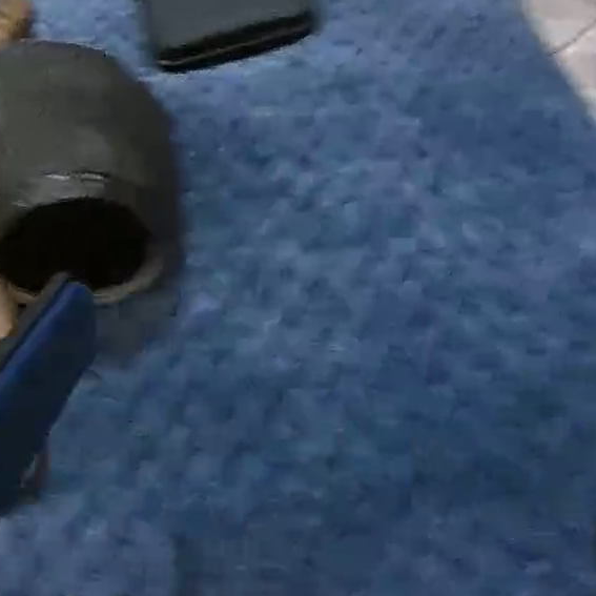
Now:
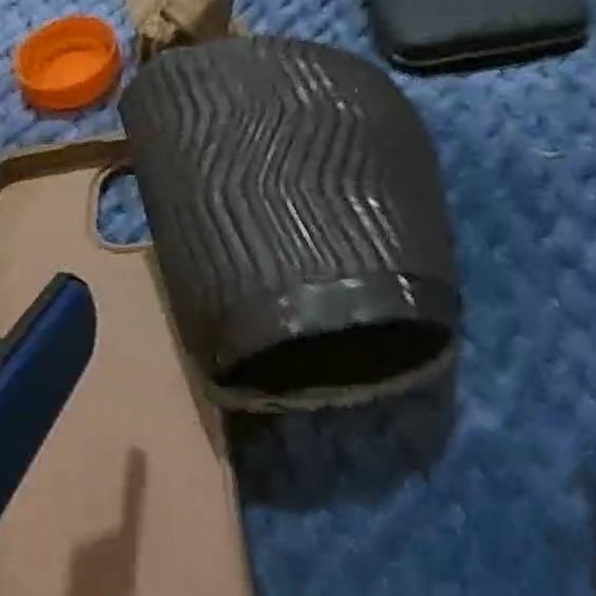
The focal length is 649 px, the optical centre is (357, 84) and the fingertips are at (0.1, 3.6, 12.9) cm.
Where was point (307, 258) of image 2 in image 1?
[35, 169]
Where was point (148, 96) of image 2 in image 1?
out of view
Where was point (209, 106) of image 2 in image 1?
out of view
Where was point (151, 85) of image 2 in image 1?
out of view
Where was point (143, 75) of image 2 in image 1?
out of view
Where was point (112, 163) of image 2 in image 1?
out of view
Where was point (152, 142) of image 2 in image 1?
out of view
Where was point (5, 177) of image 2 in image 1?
out of view
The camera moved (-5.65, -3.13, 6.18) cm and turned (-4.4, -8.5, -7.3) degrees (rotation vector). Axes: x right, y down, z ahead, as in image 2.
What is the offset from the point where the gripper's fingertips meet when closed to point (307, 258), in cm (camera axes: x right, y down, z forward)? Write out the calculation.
In image 1: (35, 169)
Lens distortion: significant, but it mostly cancels in the depth
With the camera's turn undone = (35, 169) rotated by (4.4, 8.5, 7.3) degrees = (144, 82)
Disparity in y = 82 - 258 = -176 px
Pixels from centre = 82 - 84 = -2 px
Depth = (focal length * move down - pixels from centre * move ahead) / disparity = (649 * (-3.13) - (-2) * 6.18) / (-176) = (-2031.37 - (-12.36)) / (-176) = -2019.01 / (-176) = 11.5 cm
Right of the camera = (x - centre x) * depth / focal length = (307 - 357) * 11.5 / 649 = -0.9 cm
Down from the camera = (y - centre y) * depth / focal length = (258 - 84) * 11.5 / 649 = 3.1 cm
From the fingertips = (right, down, depth) - fingertips = (-0.9, 3.1, 11.5) - (0.1, 3.6, 12.9) = (-1.0, -0.5, -1.4) cm
Between the fingers? yes
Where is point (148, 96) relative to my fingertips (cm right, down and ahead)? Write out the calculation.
In image 1: out of view, so can't triangulate
Estimated depth: about 14.4 cm
Right of the camera: about -4.8 cm
Down from the camera: about 0.3 cm
From the fingertips = (right, down, depth) - fingertips = (-4.8, 0.3, 14.4) - (0.1, 3.6, 12.9) = (-4.9, -3.3, 1.5) cm
Between the fingers? no
